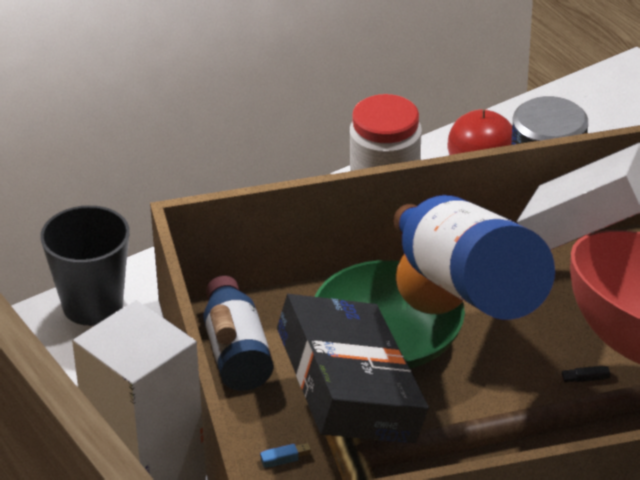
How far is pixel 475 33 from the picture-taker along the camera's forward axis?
8.050ft

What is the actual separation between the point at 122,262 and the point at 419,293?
11.01 inches

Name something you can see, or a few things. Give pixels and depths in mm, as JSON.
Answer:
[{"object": "plug", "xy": [284, 454], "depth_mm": 1815}, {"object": "cup", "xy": [87, 261], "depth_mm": 1900}]

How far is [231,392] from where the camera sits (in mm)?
1890

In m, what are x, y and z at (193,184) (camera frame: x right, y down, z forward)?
(-0.142, -0.062, 2.328)

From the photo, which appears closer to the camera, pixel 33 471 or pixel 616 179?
pixel 33 471

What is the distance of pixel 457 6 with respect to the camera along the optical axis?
7.910 ft

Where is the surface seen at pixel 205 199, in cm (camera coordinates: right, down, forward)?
(-10.6, -3.7, 192.0)

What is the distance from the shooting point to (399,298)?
6.467ft

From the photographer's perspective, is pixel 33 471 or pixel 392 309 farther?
pixel 392 309

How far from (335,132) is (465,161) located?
467 millimetres

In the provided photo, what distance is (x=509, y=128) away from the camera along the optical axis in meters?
2.103

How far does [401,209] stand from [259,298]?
0.168 metres

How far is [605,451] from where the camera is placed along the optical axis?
5.491 feet

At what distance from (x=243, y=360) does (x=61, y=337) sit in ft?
0.643

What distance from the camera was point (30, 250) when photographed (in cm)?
224.3

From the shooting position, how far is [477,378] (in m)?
1.900
